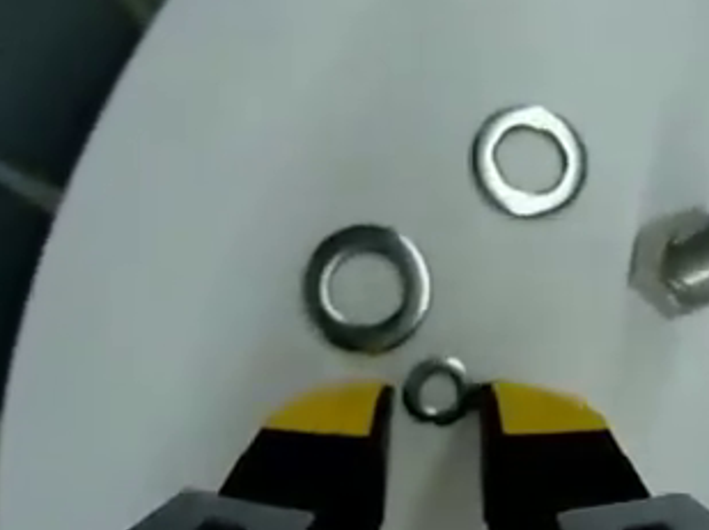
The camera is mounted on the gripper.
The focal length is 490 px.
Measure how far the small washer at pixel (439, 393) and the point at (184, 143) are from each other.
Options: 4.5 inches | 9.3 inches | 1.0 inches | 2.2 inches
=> 4.5 inches
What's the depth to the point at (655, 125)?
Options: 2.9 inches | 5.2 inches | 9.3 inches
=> 5.2 inches
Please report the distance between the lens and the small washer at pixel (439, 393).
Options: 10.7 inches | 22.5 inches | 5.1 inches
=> 5.1 inches
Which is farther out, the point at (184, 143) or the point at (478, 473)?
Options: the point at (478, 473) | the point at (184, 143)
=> the point at (184, 143)
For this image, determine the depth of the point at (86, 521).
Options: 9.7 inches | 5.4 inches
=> 5.4 inches
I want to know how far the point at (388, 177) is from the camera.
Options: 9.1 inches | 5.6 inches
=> 5.6 inches
